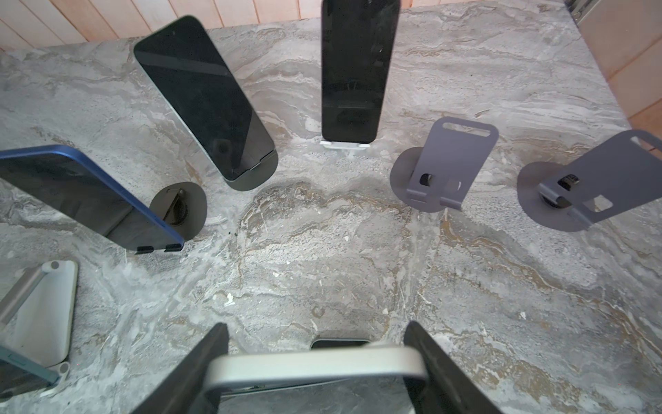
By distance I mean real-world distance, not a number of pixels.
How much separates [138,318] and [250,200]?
184 millimetres

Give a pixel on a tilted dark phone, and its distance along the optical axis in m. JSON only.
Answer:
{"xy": [204, 100], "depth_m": 0.240}

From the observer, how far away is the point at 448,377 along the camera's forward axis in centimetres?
6.4

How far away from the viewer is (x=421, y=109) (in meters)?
0.334

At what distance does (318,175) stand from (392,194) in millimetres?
99

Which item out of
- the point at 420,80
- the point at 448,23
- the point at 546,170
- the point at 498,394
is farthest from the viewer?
the point at 448,23

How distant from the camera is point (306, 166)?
32.1 centimetres

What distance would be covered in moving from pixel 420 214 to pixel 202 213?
283 mm

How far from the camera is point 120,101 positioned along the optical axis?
0.389 metres

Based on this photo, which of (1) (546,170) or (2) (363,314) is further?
(1) (546,170)

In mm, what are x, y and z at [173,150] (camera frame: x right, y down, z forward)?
(-211, -74, 348)

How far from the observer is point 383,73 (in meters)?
0.241

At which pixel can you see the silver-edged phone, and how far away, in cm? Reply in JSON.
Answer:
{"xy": [314, 367], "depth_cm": 7.0}

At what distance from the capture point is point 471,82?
34.2 cm

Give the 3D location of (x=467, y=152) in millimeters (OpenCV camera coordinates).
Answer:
(146, -45, 221)

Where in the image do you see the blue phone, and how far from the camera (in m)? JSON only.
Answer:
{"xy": [90, 200], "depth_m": 0.195}

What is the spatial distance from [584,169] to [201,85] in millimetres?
384

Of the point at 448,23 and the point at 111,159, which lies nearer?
the point at 111,159

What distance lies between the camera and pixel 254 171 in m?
0.324

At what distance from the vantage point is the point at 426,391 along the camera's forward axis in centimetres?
7.4

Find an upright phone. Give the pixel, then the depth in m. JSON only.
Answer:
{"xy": [358, 71], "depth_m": 0.243}

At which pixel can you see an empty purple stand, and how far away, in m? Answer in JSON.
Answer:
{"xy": [444, 168], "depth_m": 0.234}
